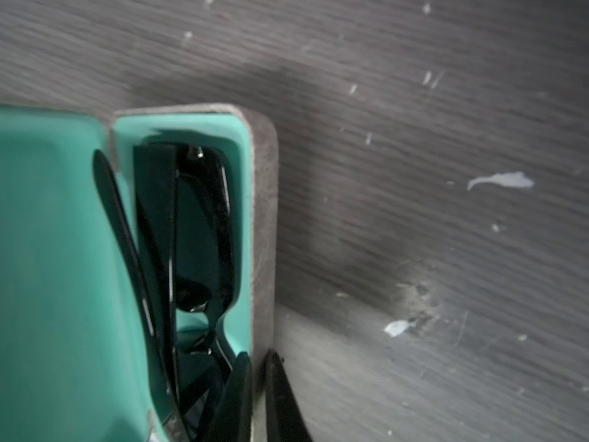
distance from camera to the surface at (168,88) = 9.7 cm
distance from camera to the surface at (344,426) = 12.9 cm
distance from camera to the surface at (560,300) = 8.9 cm
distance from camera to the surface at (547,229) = 8.4 cm
